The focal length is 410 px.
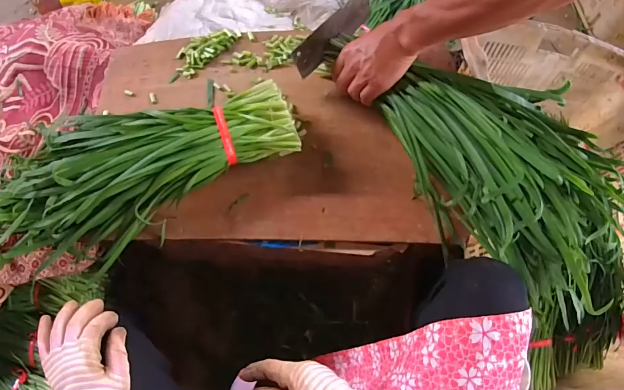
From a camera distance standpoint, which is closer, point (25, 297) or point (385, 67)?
point (385, 67)

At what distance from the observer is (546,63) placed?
712 millimetres

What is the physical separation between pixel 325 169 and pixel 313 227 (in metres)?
0.087

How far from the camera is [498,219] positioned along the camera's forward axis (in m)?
0.460

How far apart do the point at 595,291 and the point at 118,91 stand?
1.012m

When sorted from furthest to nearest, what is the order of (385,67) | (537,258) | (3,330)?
(3,330)
(385,67)
(537,258)

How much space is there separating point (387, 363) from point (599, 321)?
0.570 m

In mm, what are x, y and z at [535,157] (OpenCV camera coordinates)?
(279, -59, 460)

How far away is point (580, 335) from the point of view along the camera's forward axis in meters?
0.729

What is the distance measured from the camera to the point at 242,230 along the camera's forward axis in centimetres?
56.5

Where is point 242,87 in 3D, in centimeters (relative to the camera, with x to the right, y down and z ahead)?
(-10.8, -17.6, 63.9)

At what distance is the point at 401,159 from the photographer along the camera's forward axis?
0.598 m

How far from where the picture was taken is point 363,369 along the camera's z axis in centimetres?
59.5

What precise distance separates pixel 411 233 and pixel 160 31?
2.277 ft

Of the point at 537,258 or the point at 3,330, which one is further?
the point at 3,330

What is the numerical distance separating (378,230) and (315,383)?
25.2 cm

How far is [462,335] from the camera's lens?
15.20 inches

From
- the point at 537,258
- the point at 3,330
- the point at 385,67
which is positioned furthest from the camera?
the point at 3,330

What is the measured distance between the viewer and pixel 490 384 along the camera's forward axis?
1.199 feet

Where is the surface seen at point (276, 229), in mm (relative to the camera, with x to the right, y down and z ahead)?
(-50, 48, 565)

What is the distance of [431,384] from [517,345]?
105 millimetres

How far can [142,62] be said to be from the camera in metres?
0.663
